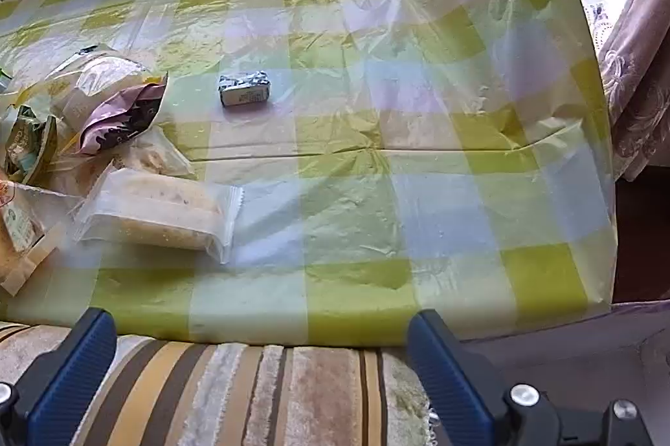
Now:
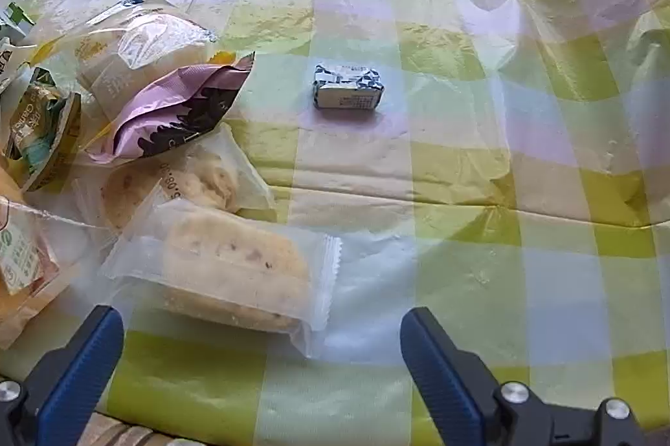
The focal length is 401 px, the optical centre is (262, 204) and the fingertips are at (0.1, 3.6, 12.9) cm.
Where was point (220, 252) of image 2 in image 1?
[153, 196]
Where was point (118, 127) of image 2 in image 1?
[82, 132]
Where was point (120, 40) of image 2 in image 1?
[79, 78]
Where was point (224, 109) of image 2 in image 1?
[153, 114]
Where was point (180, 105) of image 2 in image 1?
[123, 114]
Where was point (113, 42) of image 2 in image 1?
[74, 81]
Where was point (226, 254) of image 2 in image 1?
[156, 198]
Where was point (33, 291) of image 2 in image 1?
[32, 247]
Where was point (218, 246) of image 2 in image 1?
[151, 193]
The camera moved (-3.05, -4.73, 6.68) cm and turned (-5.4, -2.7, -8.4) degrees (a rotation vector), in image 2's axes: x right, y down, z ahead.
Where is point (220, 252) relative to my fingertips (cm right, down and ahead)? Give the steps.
Match in image 1: (153, 196)
Lens distortion: small
Corrected for the turn = (153, 196) rotated by (5.4, 2.7, 8.4) degrees = (177, 144)
Disparity in y = 144 - 252 = -108 px
Pixels from centre = 144 - 204 = -60 px
Depth = (focal length * move down - pixels from centre * move ahead) / disparity = (401 * (-4.73) - (-60) * 6.68) / (-108) = (-1896.73 - (-400.8)) / (-108) = -1495.93 / (-108) = 13.9 cm
Right of the camera = (x - centre x) * depth / focal length = (220 - 262) * 13.9 / 401 = -1.5 cm
Down from the camera = (y - centre y) * depth / focal length = (252 - 204) * 13.9 / 401 = 1.7 cm
From the fingertips = (right, down, depth) - fingertips = (-1.5, 1.7, 13.9) - (0.1, 3.6, 12.9) = (-1.6, -1.9, 1.0) cm
Is that point where the fingertips would close? maybe
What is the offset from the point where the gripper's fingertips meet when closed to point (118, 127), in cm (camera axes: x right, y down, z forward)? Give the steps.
Match in image 1: (82, 132)
Lens distortion: too large to triangulate
Depth ~ 15.6 cm
Right of the camera ~ -5.9 cm
Down from the camera ~ -3.2 cm
From the fingertips = (right, down, depth) - fingertips = (-5.9, -3.2, 15.6) - (0.1, 3.6, 12.9) = (-6.0, -6.8, 2.7) cm
Is that point where the fingertips would close? no
